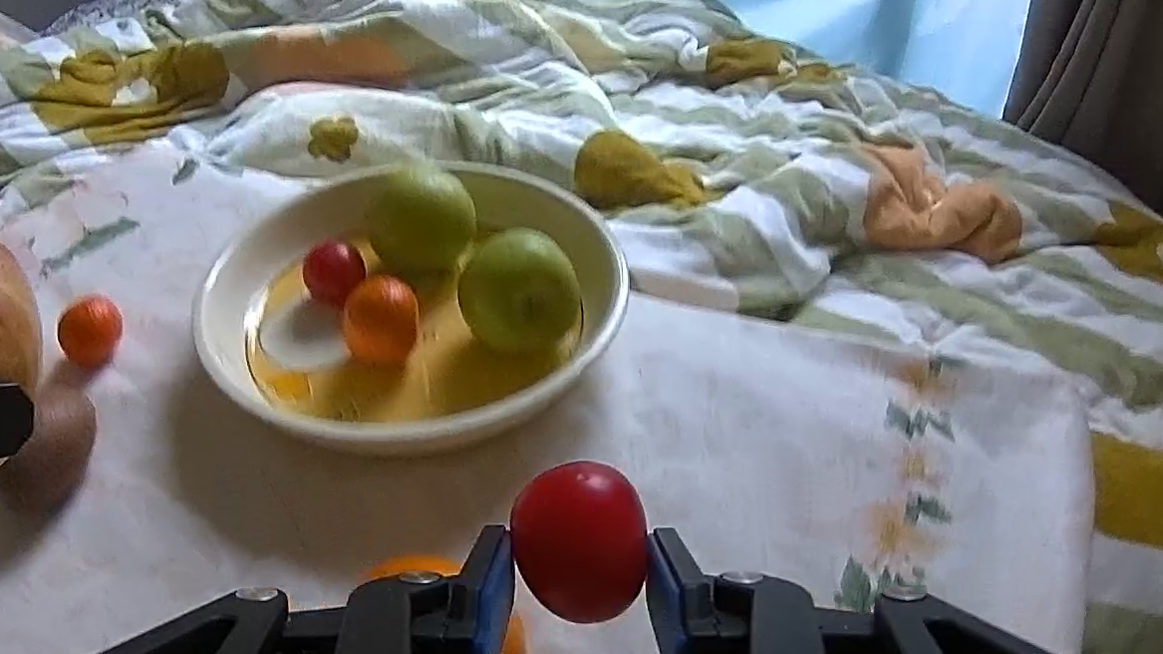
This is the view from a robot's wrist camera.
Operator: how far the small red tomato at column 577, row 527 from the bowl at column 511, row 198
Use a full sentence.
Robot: The small red tomato at column 577, row 527 and the bowl at column 511, row 198 sit about 29 centimetres from each other.
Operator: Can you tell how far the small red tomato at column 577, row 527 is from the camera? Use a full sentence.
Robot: Looking through the camera, the small red tomato at column 577, row 527 is about 13 centimetres away.
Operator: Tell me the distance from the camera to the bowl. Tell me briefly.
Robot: From the lens, the bowl is about 39 centimetres away.
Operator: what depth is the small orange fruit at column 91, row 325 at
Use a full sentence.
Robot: In camera coordinates, the small orange fruit at column 91, row 325 has a depth of 31 centimetres.
